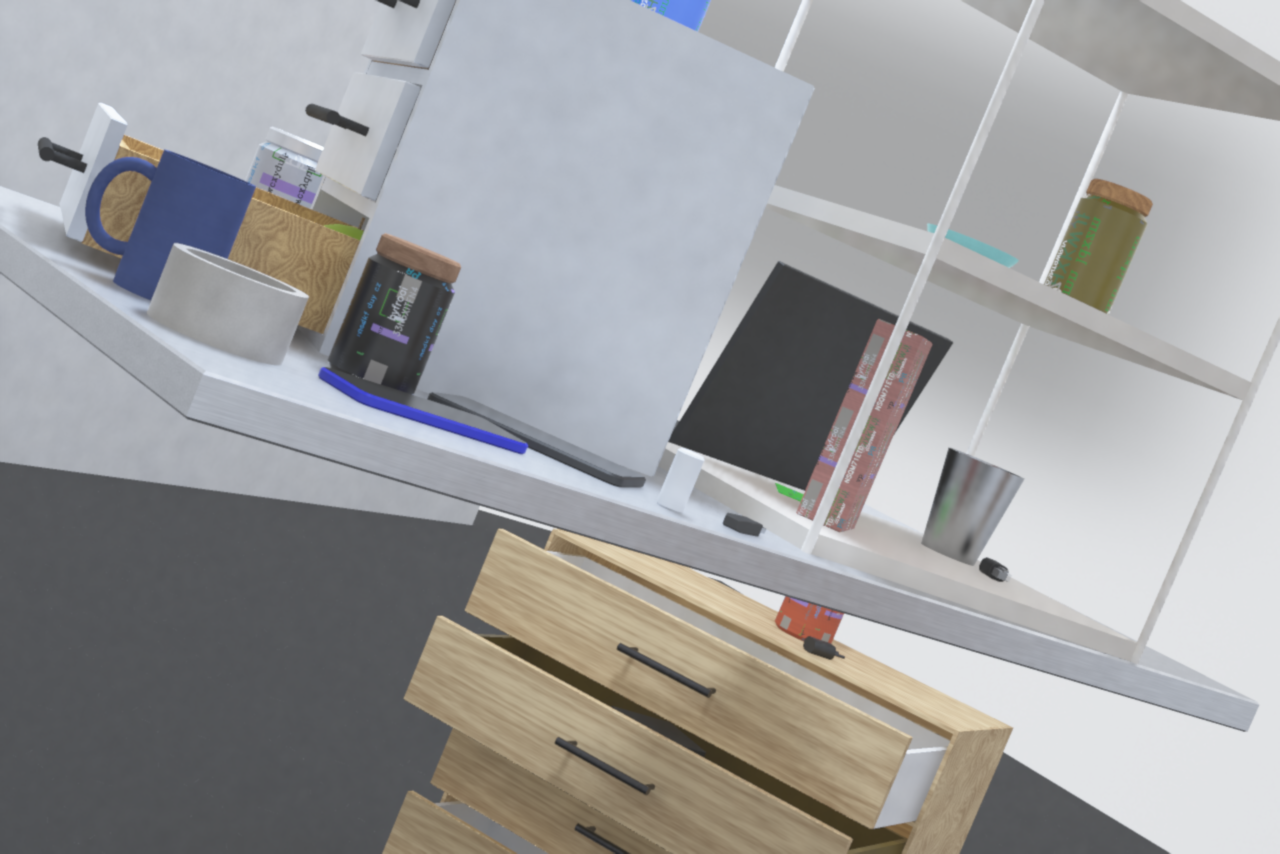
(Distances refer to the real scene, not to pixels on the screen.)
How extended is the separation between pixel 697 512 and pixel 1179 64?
590mm

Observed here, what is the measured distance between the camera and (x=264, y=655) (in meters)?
4.176

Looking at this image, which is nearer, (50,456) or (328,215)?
(328,215)

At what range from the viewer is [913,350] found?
155.9 cm

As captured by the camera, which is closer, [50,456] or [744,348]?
[744,348]

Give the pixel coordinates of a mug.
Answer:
[170,215]

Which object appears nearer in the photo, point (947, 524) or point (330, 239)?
point (330, 239)

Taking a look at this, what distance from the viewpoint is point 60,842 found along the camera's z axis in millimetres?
2786

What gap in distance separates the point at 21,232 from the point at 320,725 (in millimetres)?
2496

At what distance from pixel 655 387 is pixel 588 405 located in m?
0.056

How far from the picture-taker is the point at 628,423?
1.564 metres

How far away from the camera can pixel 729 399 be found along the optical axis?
6.003 feet

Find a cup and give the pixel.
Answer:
[968, 506]

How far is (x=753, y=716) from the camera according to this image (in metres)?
2.494

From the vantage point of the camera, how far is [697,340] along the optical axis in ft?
5.141

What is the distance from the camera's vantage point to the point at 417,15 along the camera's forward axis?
1.528 metres

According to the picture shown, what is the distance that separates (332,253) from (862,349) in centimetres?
62.4

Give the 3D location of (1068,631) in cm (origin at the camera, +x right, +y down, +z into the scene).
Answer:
(35.3, 16.9, 164.4)

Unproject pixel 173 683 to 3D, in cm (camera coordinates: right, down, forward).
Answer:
(-87.2, 47.9, 372.6)
